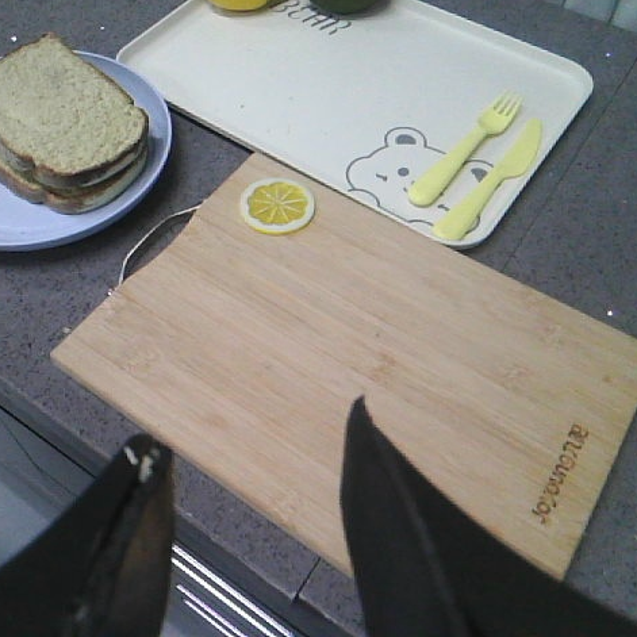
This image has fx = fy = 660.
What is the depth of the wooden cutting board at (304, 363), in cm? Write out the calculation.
Real span: about 32.5 cm
Edges: (130, 278), (592, 505)
Span in pixels = sqrt((592 - 130)^2 + (505 - 278)^2) = 515 px
Distance = focal length * real span / span in pixels = 660 * 32.5 / 515 = 41.7 cm
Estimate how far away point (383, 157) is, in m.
0.56
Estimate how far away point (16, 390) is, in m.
0.45
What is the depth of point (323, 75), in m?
0.62
